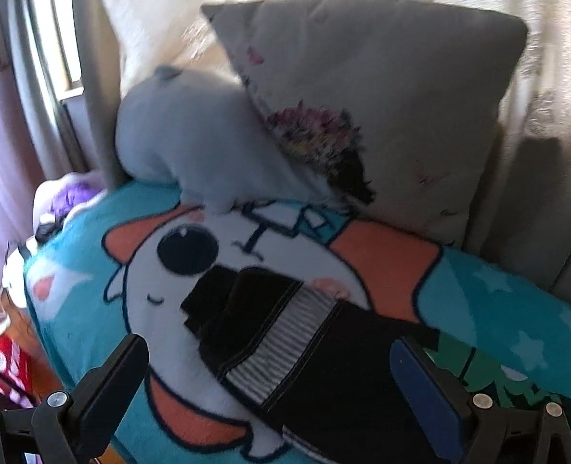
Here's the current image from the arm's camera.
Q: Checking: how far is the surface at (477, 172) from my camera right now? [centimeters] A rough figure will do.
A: Estimated at 27 centimeters.
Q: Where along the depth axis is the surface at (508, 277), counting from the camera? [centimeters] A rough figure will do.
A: Looks like 32 centimeters.
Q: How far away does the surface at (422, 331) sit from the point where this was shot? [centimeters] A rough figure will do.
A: It's 26 centimeters away.
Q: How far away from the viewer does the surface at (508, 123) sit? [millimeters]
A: 241 millimeters or so.
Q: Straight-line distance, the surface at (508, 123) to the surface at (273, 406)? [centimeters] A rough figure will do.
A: That's roughly 36 centimeters.
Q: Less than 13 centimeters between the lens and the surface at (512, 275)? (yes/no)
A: no
